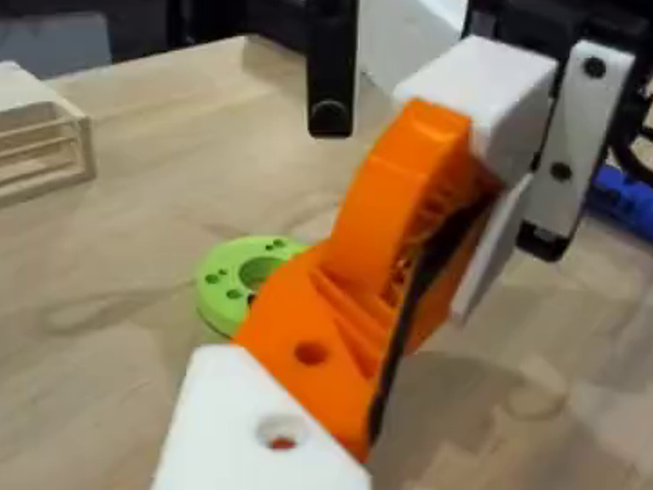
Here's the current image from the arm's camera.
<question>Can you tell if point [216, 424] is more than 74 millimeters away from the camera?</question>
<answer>yes</answer>
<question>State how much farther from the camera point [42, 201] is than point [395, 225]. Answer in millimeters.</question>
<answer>329</answer>
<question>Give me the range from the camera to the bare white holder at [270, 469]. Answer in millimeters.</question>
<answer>98</answer>
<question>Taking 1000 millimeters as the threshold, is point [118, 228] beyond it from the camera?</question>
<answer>no</answer>
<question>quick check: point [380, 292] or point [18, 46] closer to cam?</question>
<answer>point [380, 292]</answer>
